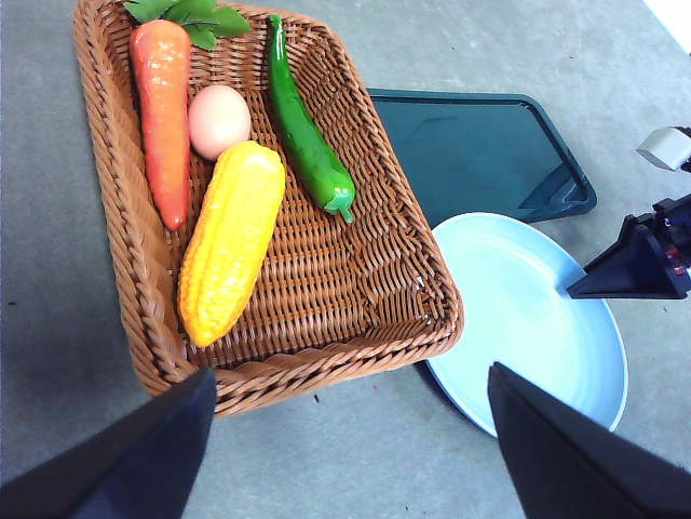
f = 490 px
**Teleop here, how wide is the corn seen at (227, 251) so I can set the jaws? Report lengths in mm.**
43 mm

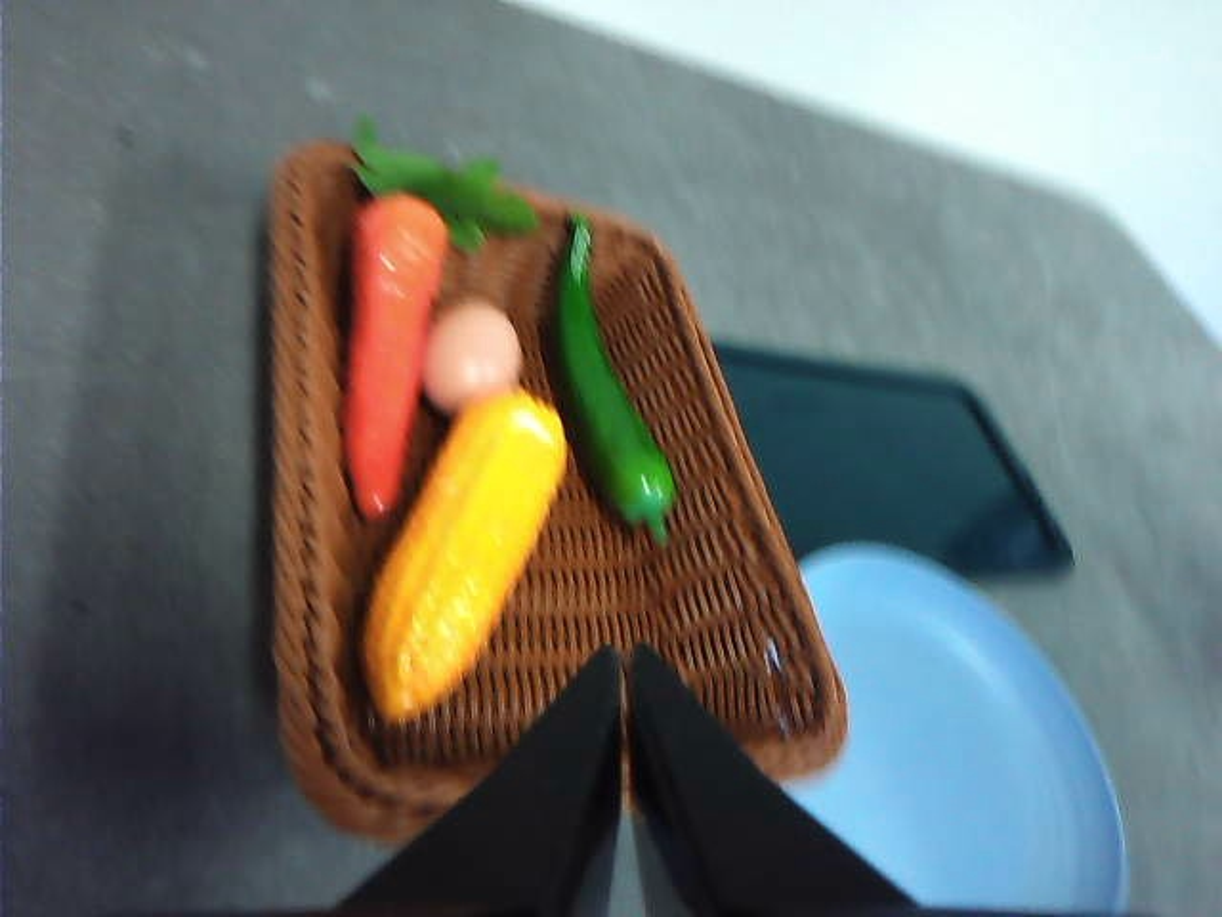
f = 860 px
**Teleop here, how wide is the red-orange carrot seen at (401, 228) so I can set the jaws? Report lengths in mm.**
29 mm

